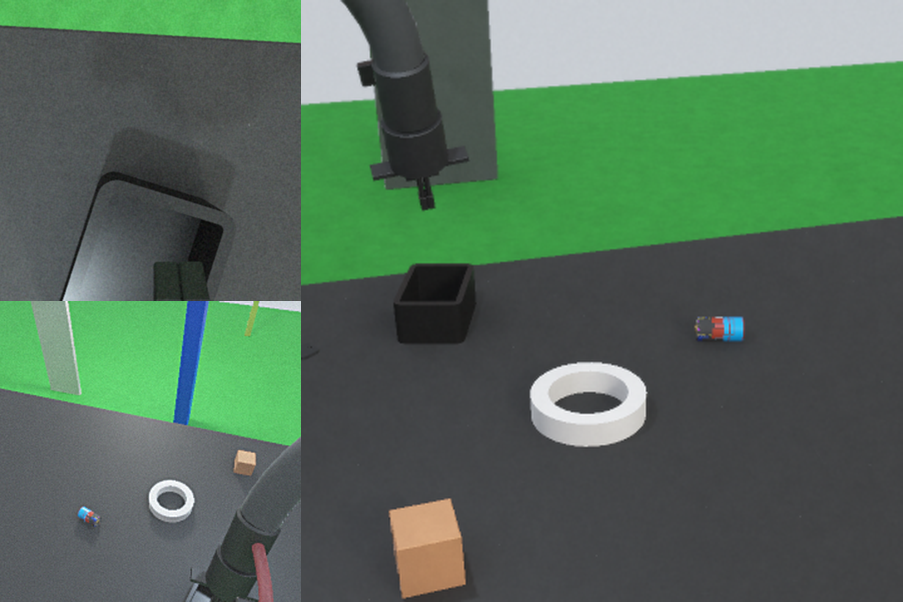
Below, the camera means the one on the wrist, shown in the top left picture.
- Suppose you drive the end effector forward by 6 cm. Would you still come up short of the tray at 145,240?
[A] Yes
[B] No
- A
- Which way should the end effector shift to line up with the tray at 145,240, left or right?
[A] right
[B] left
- B
